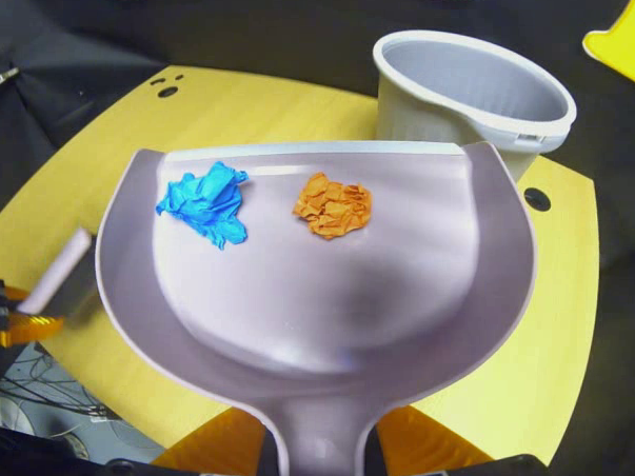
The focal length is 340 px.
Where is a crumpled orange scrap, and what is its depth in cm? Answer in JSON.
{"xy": [333, 205], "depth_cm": 16.6}
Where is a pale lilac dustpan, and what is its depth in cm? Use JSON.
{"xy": [316, 279], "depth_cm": 15.6}
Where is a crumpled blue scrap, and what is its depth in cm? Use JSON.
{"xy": [205, 203], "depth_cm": 16.2}
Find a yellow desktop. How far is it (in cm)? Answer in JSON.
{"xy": [558, 300], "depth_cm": 32.7}
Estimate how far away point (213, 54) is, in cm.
57.9
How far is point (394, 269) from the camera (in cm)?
15.7
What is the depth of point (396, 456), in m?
0.08
